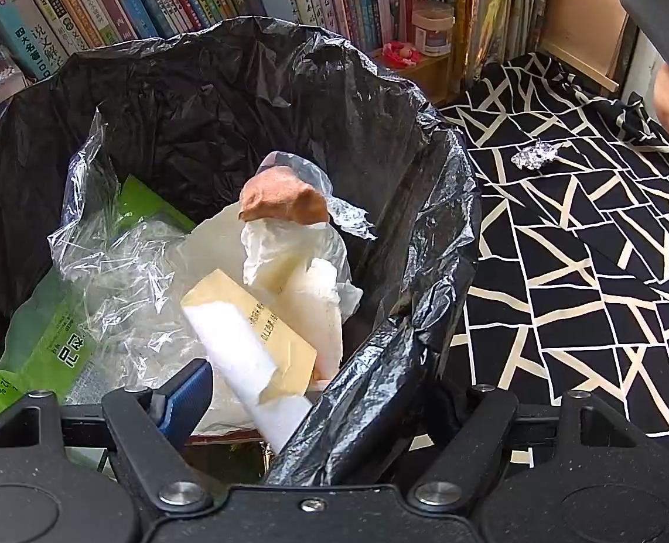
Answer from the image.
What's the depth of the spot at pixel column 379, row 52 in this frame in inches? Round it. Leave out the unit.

20

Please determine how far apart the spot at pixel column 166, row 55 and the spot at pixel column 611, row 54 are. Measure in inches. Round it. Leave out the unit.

25

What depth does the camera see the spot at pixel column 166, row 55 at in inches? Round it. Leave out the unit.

9

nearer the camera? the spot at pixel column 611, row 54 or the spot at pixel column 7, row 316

spot at pixel column 7, row 316

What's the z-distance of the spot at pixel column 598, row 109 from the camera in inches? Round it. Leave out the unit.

21

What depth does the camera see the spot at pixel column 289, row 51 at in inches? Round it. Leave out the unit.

9

